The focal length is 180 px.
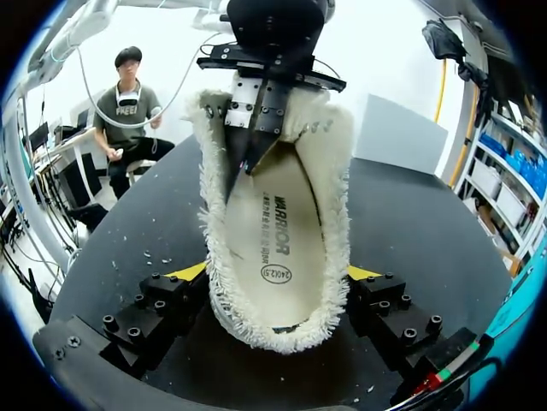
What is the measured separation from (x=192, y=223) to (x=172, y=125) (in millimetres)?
1639

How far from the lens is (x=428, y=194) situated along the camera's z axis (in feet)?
0.853

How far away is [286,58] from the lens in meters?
0.117

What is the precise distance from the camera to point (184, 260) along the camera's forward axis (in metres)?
0.124

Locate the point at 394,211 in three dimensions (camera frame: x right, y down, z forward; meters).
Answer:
(0.161, 0.010, 0.205)

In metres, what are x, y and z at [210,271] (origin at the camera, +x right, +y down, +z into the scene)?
(-0.031, 0.032, 0.078)

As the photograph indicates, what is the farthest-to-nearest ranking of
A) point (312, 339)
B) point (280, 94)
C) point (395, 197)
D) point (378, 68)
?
point (378, 68) > point (395, 197) > point (280, 94) > point (312, 339)

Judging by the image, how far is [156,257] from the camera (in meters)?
0.121

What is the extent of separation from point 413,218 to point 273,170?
20.2 cm

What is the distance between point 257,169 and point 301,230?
62mm

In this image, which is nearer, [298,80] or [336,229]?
[336,229]

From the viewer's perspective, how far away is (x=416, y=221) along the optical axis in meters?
0.190

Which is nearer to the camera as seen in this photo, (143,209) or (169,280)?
(169,280)

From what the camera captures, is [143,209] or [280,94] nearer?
[280,94]

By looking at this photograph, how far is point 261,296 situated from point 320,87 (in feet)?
0.564

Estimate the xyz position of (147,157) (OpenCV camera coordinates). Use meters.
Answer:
(-0.882, -0.320, 0.995)

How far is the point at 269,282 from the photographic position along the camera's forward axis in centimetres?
9.1

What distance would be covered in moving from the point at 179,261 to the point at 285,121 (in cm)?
14.2

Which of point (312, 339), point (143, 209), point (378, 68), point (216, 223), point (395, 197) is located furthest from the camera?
point (378, 68)

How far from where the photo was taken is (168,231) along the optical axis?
5.73 inches

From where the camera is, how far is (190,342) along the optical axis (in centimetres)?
7.6

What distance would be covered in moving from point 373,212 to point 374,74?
4.902 feet

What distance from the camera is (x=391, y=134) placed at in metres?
0.309
